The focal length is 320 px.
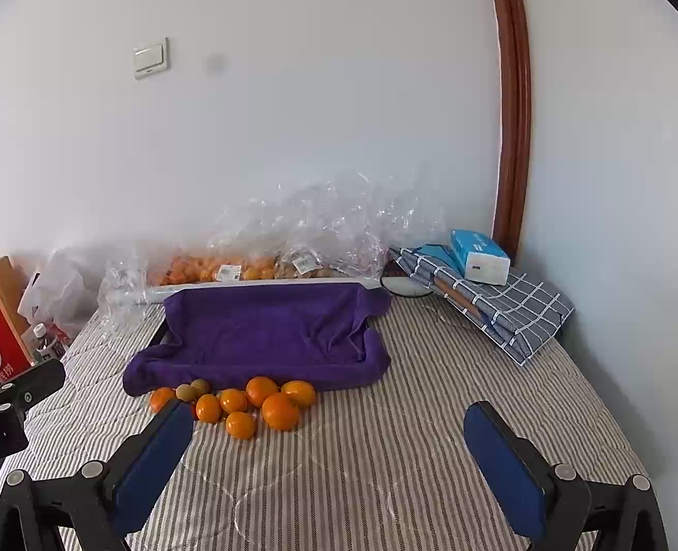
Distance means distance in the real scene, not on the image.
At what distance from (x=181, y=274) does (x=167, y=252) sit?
7.2 cm

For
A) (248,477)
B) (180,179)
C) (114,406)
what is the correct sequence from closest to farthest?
(248,477) → (114,406) → (180,179)

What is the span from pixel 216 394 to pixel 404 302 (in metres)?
0.353

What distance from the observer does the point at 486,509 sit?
0.743 feet

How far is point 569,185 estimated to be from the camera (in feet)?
1.619

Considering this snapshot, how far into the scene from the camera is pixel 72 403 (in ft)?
1.083

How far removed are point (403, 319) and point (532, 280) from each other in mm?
300

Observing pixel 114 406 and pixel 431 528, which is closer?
pixel 431 528

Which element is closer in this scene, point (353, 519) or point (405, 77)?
point (353, 519)

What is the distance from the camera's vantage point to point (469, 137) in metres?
0.645

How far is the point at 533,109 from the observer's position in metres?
0.556

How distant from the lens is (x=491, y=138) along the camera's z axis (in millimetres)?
647

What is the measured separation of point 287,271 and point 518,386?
0.452 meters

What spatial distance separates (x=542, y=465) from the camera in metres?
0.063

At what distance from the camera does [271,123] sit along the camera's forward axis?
60.0cm

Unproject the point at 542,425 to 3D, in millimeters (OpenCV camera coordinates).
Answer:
(259, 178, 307)

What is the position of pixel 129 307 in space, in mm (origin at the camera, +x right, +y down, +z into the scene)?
(-390, 50, 503)

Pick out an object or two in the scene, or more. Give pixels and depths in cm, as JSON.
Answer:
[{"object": "tissue pack", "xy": [478, 256], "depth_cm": 53.5}]
